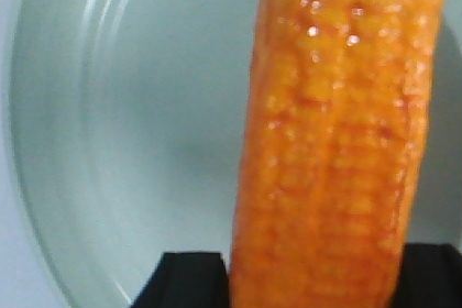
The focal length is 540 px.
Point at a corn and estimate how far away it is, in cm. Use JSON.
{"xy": [348, 18], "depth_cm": 9.2}
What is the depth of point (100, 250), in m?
0.18
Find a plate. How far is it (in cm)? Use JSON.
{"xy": [133, 43], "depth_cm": 17.5}
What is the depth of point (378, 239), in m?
0.10
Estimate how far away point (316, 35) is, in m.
0.09
